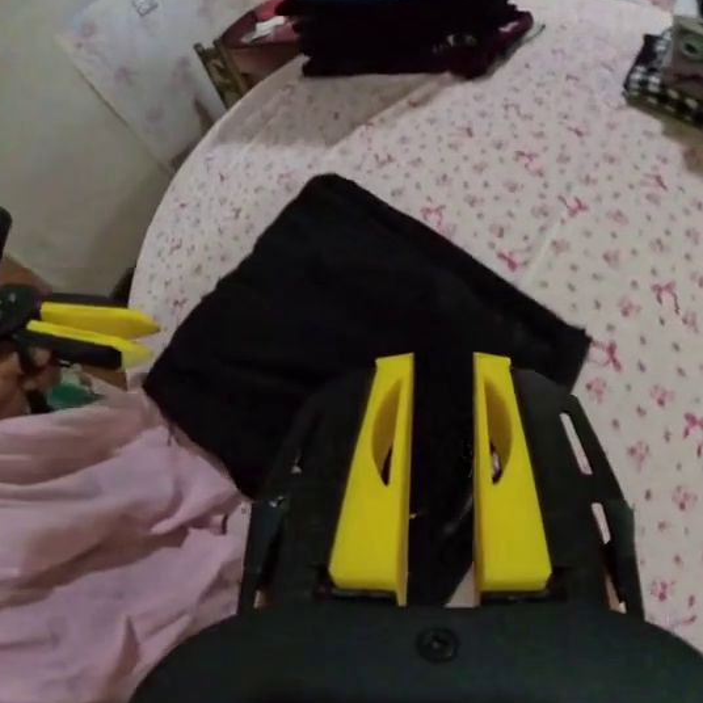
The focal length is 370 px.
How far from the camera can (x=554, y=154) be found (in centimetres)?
41.4

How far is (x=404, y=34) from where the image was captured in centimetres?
55.7

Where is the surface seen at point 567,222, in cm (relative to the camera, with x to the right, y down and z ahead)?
(24.4, -15.5, 36.3)

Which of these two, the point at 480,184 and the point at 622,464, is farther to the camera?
the point at 480,184

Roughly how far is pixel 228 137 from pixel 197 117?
1.717 m

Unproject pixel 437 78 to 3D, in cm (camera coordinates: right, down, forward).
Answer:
(13.7, -52.5, 58.3)

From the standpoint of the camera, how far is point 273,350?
42.4 cm

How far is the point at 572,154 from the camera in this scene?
1.321 ft

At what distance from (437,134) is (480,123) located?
71 mm

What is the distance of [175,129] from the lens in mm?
1964

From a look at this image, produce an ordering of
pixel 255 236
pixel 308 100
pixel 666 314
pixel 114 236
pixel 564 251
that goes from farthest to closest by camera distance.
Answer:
pixel 114 236
pixel 308 100
pixel 255 236
pixel 564 251
pixel 666 314

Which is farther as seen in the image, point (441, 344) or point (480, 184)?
point (480, 184)

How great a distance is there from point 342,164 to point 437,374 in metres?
0.393

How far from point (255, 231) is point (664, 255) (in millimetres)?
558

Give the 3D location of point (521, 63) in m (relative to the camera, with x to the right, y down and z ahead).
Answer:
(0.295, -0.567, 0.536)

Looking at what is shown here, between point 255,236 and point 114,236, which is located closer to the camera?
point 255,236

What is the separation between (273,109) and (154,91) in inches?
67.79

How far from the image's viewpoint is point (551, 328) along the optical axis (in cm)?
31.0

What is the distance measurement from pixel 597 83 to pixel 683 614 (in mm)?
778

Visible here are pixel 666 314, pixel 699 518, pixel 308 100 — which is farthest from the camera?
pixel 308 100

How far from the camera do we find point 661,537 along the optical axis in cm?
20.9

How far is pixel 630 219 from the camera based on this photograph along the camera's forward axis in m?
0.334

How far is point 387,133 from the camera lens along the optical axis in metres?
0.550
